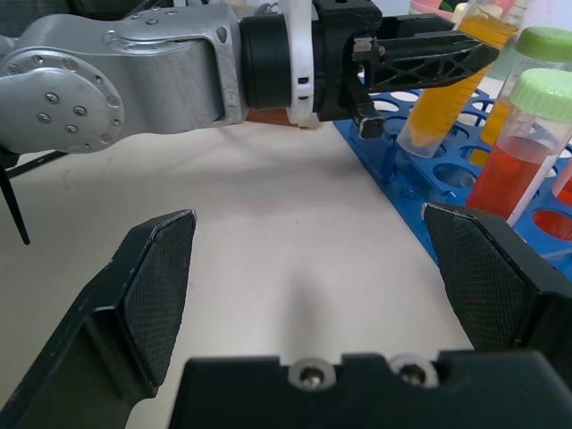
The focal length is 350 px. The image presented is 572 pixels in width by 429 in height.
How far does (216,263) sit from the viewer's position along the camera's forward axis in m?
0.207

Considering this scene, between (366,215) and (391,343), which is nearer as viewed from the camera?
(391,343)

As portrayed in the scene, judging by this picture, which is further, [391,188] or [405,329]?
[391,188]

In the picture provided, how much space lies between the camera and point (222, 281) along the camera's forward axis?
19.8 cm

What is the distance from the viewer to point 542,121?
5.91 inches

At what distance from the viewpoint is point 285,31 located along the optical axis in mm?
168

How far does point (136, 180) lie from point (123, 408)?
8.69 inches

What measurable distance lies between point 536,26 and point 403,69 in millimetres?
110

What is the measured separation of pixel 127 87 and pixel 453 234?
5.82 inches

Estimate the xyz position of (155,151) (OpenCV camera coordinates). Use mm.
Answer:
(-106, -54, 295)

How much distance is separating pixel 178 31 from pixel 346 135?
19.5cm

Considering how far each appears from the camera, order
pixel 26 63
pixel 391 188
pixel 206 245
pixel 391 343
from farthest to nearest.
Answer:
pixel 391 188 → pixel 206 245 → pixel 391 343 → pixel 26 63

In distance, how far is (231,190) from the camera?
0.259 meters

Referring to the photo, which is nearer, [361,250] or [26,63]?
[26,63]

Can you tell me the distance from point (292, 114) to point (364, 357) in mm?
160

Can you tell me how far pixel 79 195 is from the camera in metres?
0.246

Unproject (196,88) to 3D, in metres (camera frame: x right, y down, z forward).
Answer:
(-0.041, -0.060, 0.166)

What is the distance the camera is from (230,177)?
0.273m

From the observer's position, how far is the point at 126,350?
6.4 centimetres

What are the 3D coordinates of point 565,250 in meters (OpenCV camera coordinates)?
(0.145, 0.018, 0.178)

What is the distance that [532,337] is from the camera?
6.3 centimetres

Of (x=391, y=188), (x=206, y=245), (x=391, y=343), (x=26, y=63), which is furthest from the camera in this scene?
(x=391, y=188)

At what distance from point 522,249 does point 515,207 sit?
13.0cm
